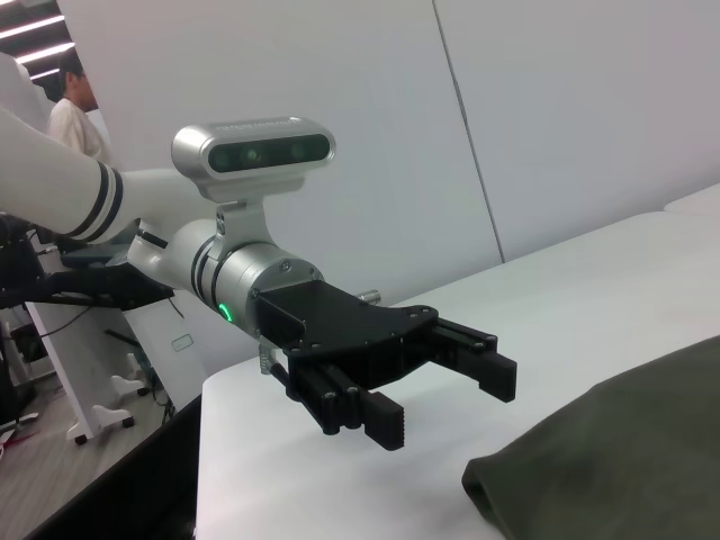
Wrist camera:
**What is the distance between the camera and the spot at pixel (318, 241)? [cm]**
~80.5 cm.

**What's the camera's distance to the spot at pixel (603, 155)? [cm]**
~88.0 cm.

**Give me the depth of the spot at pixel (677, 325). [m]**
~0.524 m.

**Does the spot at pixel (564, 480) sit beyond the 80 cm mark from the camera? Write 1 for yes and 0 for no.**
0

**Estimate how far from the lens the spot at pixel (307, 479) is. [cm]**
~47.2 cm.

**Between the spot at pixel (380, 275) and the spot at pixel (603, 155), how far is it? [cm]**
~32.8 cm.

